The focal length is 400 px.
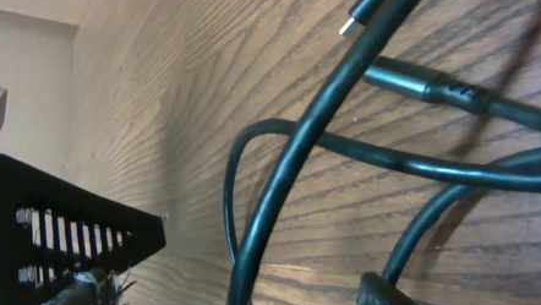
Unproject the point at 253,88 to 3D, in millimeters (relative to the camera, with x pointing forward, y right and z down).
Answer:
(201, -9, -32)

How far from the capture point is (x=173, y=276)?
27.4 centimetres

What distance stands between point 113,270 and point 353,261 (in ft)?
0.312

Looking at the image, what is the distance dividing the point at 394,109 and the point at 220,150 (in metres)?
0.117

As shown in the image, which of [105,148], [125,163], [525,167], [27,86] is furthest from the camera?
[27,86]

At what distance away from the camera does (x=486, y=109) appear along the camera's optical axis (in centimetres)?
10.7

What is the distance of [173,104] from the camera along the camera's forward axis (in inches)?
11.26

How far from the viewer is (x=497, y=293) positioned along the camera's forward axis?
4.16 inches

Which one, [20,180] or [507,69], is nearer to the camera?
[507,69]

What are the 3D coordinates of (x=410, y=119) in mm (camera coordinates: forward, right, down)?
(127, 44, -10)

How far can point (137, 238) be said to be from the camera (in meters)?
0.170

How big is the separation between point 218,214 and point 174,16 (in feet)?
0.524

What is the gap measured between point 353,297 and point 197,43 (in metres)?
0.183

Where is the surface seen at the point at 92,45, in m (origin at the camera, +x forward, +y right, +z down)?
(0.539, -0.251, -0.150)

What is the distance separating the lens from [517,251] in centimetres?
10.3

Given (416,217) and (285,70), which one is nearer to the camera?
(416,217)

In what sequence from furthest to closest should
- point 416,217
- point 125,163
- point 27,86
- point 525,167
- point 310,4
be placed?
1. point 27,86
2. point 125,163
3. point 310,4
4. point 416,217
5. point 525,167

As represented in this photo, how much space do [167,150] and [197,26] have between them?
0.094 meters

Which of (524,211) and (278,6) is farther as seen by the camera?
(278,6)

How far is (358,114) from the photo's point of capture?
0.144 metres

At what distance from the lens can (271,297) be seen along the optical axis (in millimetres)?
182

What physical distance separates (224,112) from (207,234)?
0.240 feet

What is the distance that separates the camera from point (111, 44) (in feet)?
1.478
